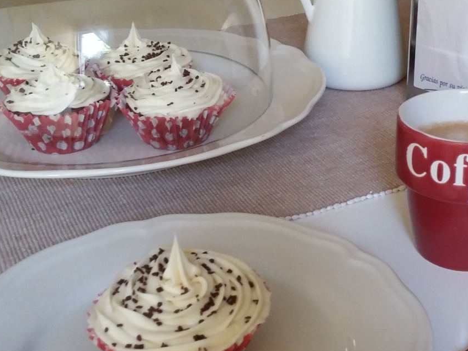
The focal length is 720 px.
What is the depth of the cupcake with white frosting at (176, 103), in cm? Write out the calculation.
Edges: (144, 142), (212, 73)
Physical size: about 8.8 cm
Size in the image = sqrt((212 - 144)^2 + (142 - 73)^2) = 97 px
Distance = focal length * physical size / size in the image = 720 * 8.8 / 97 = 65.3 cm
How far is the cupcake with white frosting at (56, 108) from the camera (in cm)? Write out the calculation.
Edges: (0, 106), (113, 106)
Physical size: about 10.3 cm
Size in the image = 113 - 0 = 113 px
Distance = focal length * physical size / size in the image = 720 * 10.3 / 113 = 65.6 cm
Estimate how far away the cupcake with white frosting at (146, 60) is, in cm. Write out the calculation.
Edges: (96, 75), (178, 45)
Physical size: about 9.3 cm
Size in the image = sqrt((178 - 96)^2 + (75 - 45)^2) = 87 px
Distance = focal length * physical size / size in the image = 720 * 9.3 / 87 = 77.0 cm
